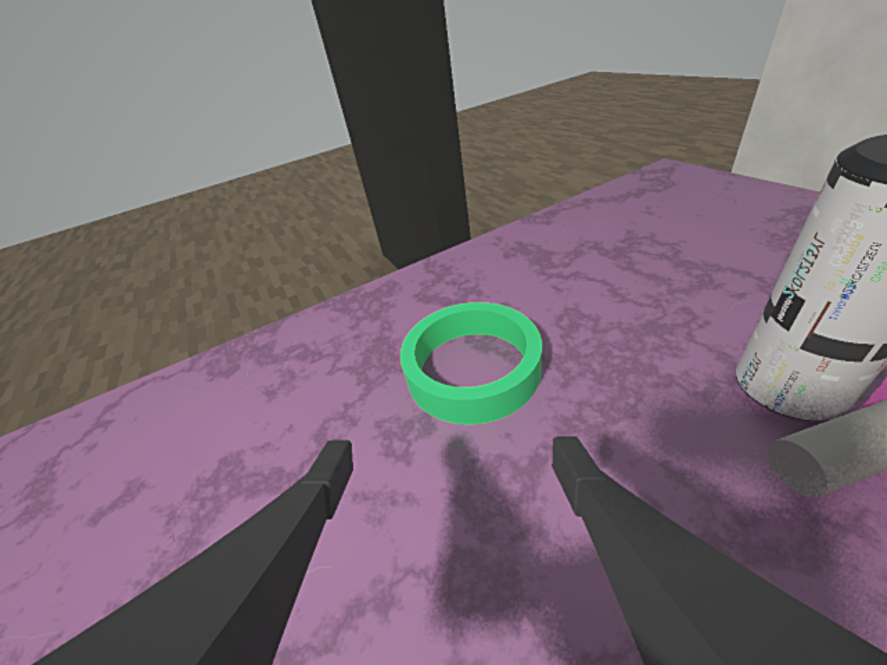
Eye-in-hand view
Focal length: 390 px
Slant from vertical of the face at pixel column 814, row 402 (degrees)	0
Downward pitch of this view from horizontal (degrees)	40
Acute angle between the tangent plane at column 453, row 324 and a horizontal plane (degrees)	90
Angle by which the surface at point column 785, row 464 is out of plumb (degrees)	0
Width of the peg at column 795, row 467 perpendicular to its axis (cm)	2.5
